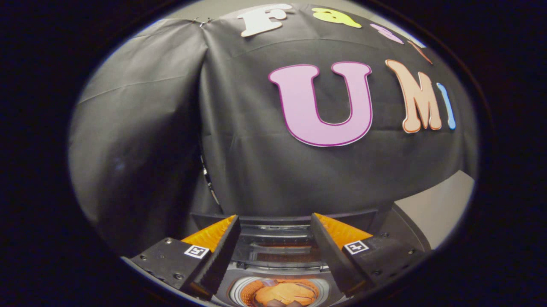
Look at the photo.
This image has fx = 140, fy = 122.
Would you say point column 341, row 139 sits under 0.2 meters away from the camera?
No
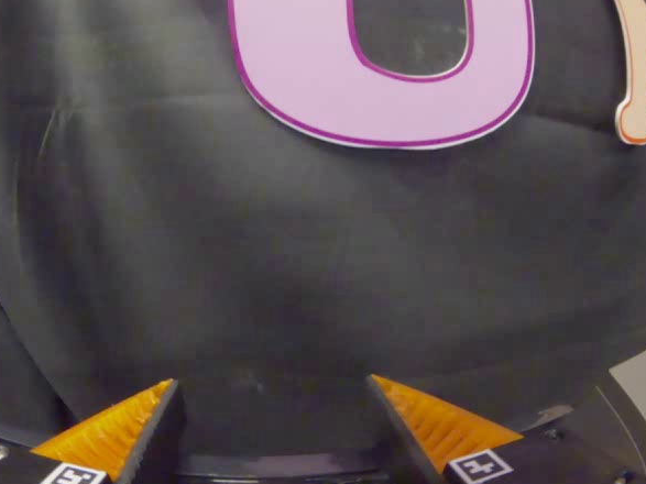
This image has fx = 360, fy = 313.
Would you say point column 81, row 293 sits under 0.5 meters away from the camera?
Yes
